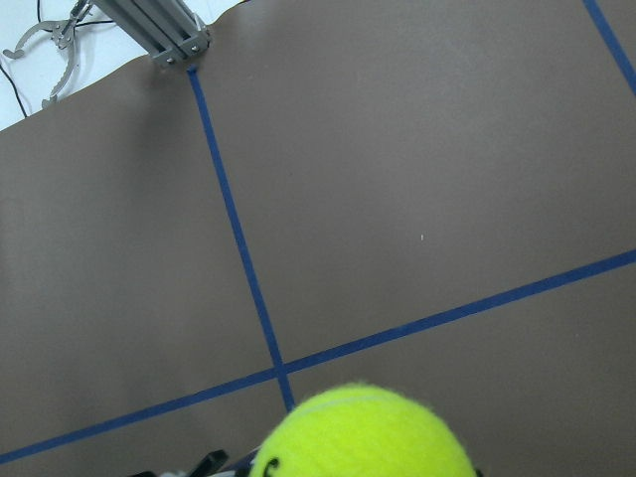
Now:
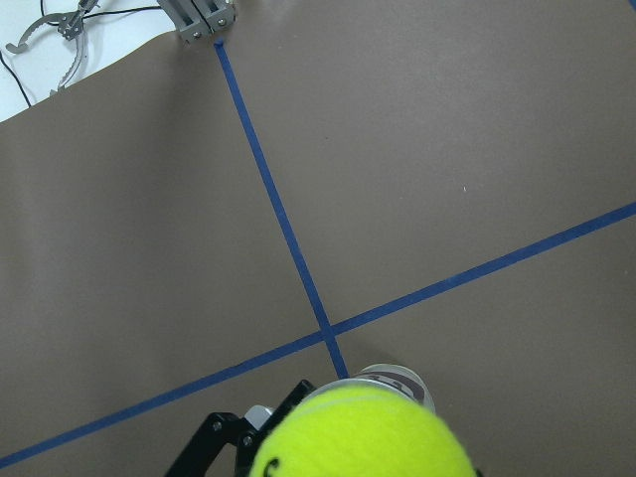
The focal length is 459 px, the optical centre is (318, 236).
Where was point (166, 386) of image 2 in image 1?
[129, 408]
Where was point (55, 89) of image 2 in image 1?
[47, 99]
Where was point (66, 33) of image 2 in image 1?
[58, 42]
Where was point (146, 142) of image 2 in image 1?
[121, 166]
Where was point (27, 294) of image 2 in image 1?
[7, 309]
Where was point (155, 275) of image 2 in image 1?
[124, 300]
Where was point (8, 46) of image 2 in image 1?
[5, 51]
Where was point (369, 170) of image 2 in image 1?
[330, 210]
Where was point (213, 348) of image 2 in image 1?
[173, 376]
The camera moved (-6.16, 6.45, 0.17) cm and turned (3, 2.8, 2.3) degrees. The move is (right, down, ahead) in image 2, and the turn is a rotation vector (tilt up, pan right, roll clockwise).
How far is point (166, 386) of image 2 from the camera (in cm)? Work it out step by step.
Match in image 1: (129, 408)
Lens distortion: small
Corrected for the turn = (129, 408) rotated by (-3, -2.8, -2.3) degrees = (106, 448)
Parallax in y = 448 − 386 = 62 px
Pixels from centre = 448 − 236 = 212 px
Depth = (focal length × move down − pixels from centre × move ahead) / parallax = (459 × 6.45 − 212 × 0.17) / 62 = (2960.55 − 36.04) / 62 = 2924.51 / 62 = 47.2 cm
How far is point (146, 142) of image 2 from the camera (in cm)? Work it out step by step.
Match in image 1: (121, 166)
Lens distortion: small
Corrected for the turn = (121, 166) rotated by (-3, -2.8, -2.3) degrees = (93, 198)
Parallax in y = 198 − 142 = 56 px
Pixels from centre = 198 − 236 = -38 px
Depth = (focal length × move down − pixels from centre × move ahead) / parallax = (459 × 6.45 − (-38) × 0.17) / 56 = (2960.55 − (-6.46)) / 56 = 2967.01 / 56 = 53.0 cm
